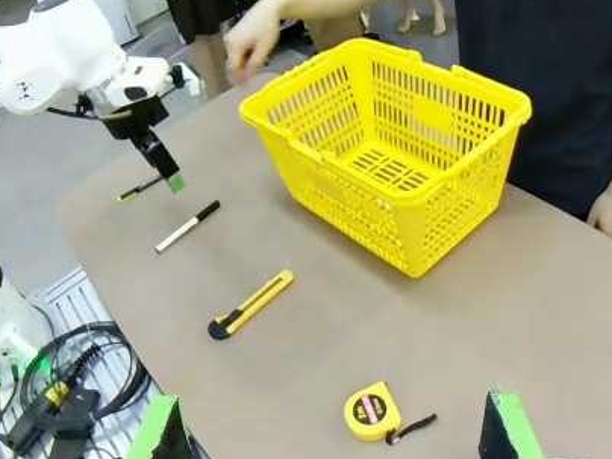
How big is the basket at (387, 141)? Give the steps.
Real size ≈ 37.2 cm
Edges: (293, 69), (497, 206)
Size in the image = √((497 - 293)² + (206 - 69)²) = 246 px
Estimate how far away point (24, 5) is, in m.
3.57
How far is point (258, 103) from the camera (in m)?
0.79
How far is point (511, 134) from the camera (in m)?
0.65
